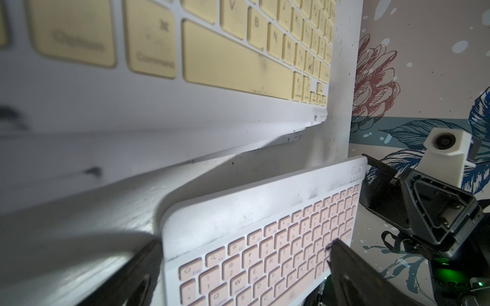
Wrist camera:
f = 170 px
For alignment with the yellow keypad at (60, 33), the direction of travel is left.
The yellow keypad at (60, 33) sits 40 mm from the camera.
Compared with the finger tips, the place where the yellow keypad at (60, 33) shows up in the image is higher.
